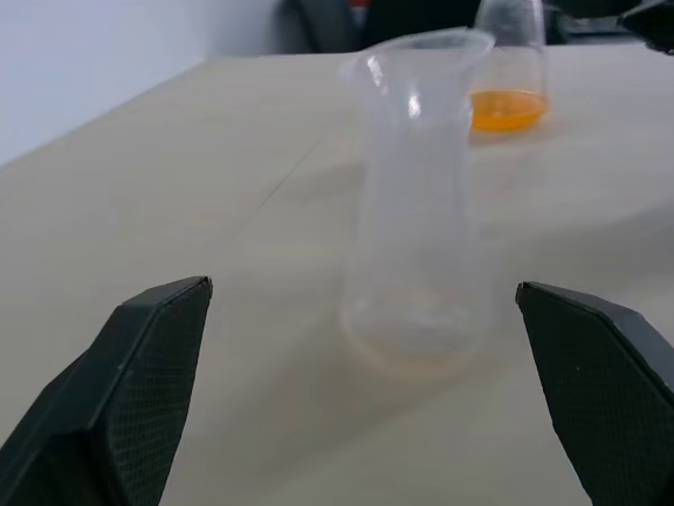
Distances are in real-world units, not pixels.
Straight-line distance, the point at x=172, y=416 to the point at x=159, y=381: 0.9 cm.
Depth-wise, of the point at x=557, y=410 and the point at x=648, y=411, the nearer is the point at x=648, y=411.
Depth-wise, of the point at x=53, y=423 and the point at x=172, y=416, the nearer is the point at x=53, y=423.
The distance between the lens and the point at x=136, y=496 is 6.3 cm.
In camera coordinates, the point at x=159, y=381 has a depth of 7.1 cm.
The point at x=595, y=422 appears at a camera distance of 7.3 cm.
